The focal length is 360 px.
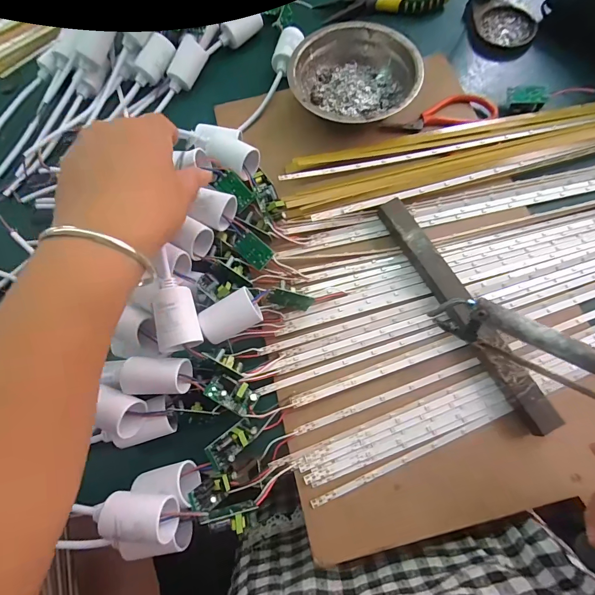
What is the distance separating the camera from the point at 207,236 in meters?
0.301

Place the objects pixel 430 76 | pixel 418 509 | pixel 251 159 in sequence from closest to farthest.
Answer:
1. pixel 418 509
2. pixel 251 159
3. pixel 430 76

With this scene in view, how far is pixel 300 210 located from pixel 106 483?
0.875 feet

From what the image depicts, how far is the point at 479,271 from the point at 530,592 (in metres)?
0.223

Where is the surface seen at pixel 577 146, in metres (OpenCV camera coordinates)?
(0.267, -0.144, 0.342)

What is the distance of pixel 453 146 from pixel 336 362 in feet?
0.785

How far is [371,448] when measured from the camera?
0.274m

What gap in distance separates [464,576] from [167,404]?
234 mm

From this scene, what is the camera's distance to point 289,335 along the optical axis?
30.6 centimetres

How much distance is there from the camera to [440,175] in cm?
34.2

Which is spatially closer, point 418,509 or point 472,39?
point 418,509

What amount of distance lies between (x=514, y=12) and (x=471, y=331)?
1.368 ft

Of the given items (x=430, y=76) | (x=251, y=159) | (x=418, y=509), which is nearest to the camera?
(x=418, y=509)

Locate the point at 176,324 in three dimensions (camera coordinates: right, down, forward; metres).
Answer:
(-0.085, 0.019, 0.252)

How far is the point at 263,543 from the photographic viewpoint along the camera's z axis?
31.3 centimetres

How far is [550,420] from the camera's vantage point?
26.1 cm

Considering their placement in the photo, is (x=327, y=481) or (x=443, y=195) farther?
(x=443, y=195)

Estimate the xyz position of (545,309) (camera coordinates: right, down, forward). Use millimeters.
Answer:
(208, 10, 301)

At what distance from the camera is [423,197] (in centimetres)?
33.8

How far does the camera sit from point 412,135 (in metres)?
0.362

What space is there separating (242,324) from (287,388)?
67 millimetres

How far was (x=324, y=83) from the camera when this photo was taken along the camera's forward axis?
38.1 cm

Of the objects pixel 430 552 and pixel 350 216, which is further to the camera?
pixel 350 216
